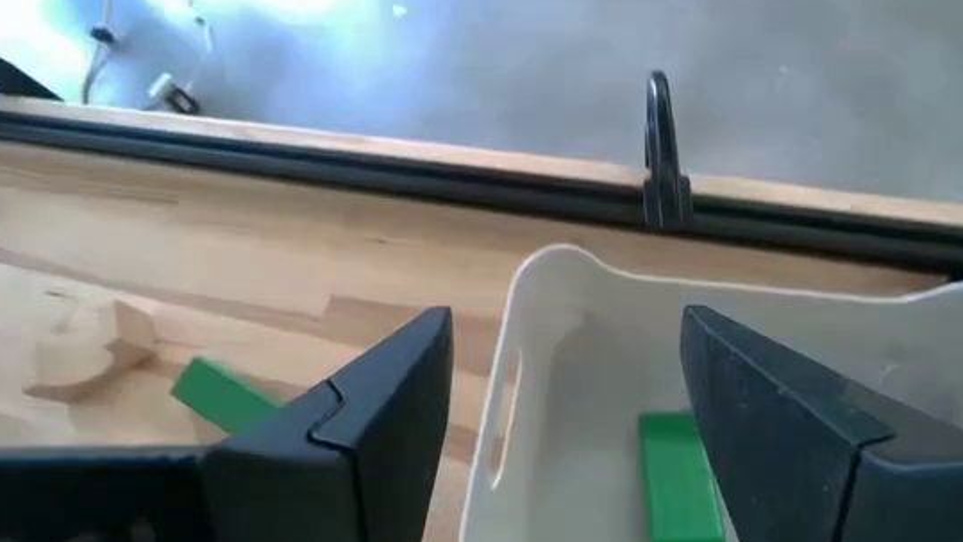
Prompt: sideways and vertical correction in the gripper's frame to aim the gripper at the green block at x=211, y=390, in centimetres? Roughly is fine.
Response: left by 18 cm / down by 14 cm

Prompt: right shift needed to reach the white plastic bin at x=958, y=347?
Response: yes

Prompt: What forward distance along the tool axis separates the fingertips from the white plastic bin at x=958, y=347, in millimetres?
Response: 112 mm

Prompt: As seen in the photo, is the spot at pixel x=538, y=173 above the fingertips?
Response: yes

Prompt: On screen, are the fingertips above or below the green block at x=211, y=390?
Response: above

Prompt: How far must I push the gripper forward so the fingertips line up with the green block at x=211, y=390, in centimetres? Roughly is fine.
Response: 18 cm

